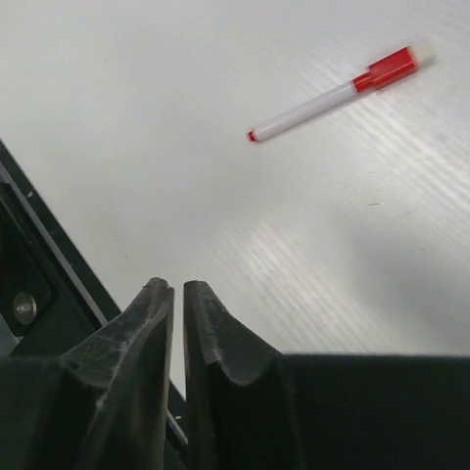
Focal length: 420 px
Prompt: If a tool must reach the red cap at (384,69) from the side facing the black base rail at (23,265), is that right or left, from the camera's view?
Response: left

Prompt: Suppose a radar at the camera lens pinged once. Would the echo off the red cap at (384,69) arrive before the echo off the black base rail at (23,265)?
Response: yes

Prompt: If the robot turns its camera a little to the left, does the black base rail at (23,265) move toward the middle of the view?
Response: yes

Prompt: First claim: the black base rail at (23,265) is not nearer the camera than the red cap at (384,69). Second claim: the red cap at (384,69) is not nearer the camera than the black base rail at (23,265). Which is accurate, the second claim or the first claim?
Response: the first claim

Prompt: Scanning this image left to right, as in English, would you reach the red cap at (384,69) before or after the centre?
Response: after

